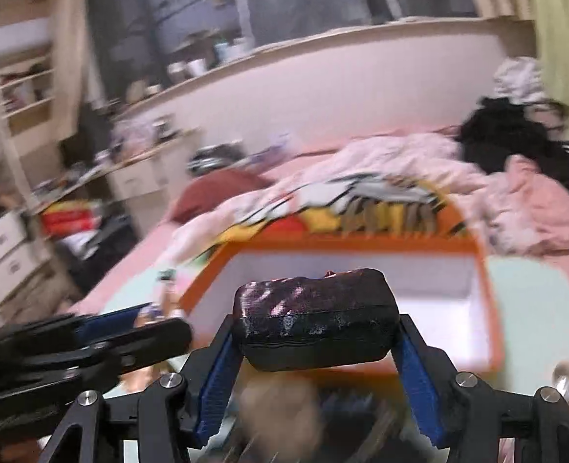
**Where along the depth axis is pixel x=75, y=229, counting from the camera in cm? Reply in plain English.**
The camera depth at pixel x=75, y=229 is 141.9cm.

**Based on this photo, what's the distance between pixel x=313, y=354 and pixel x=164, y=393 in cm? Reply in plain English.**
The real-world distance between pixel x=313, y=354 and pixel x=164, y=393 is approximately 6.0cm.

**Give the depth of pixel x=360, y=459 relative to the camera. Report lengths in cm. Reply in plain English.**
The distance between the lens and pixel x=360, y=459 is 12.5cm.

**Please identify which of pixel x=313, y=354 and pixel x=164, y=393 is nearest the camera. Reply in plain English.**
From the camera's viewpoint, the closer of pixel x=313, y=354 and pixel x=164, y=393 is pixel x=164, y=393.

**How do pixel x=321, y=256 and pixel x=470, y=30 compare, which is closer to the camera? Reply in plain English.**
Looking at pixel x=321, y=256 and pixel x=470, y=30, the camera sits closer to pixel x=321, y=256.

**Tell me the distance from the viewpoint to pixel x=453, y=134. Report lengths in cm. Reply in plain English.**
As far as I can tell, pixel x=453, y=134 is 108.7cm from the camera.

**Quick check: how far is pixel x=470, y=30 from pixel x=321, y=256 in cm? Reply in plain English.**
Pixel x=470, y=30 and pixel x=321, y=256 sit about 134.6cm from each other.

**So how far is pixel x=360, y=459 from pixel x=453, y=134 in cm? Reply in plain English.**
Measured point to point, pixel x=360, y=459 and pixel x=453, y=134 are 129.3cm apart.

